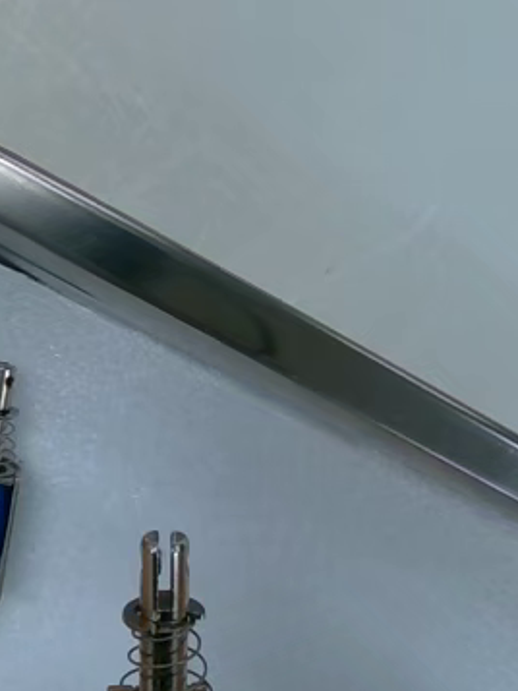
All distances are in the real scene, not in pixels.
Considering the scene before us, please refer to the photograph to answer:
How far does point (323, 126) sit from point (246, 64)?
0.070ft

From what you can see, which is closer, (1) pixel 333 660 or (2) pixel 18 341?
(2) pixel 18 341

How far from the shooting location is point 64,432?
16.6 cm

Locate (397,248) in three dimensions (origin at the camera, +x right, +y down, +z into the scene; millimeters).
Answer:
(31, -21, 182)

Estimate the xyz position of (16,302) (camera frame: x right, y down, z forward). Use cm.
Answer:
(-5.2, -0.9, 16.0)

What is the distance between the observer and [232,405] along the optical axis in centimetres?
17.4

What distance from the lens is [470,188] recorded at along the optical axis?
183 millimetres

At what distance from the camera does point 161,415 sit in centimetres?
17.1

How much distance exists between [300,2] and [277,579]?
0.129 meters

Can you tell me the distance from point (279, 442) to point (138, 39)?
9.2 centimetres

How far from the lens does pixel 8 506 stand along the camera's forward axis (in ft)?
0.504

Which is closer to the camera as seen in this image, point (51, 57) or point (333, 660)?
point (51, 57)

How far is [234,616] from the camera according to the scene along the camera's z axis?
0.182 metres

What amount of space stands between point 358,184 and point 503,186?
1.34 inches

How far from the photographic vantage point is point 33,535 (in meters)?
0.168

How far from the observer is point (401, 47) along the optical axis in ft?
0.576

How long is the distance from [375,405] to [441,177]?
59 millimetres

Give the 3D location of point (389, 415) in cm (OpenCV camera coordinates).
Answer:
(2.6, 1.4, 15.6)

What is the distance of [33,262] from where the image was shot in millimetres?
154

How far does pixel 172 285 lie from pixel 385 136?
66 millimetres
